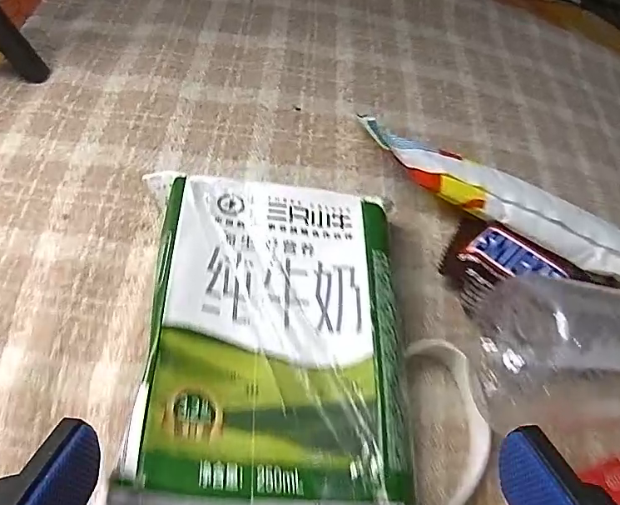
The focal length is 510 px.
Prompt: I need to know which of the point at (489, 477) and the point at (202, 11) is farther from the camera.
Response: The point at (202, 11).

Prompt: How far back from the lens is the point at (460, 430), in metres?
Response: 0.175 m.

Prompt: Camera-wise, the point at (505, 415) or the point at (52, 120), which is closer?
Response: The point at (505, 415).

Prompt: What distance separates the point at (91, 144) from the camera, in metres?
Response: 0.208 m.

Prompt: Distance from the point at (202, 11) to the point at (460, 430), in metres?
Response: 0.259 m.

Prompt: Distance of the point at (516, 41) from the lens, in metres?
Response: 0.342 m.

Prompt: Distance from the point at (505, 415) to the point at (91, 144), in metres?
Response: 0.203 m.

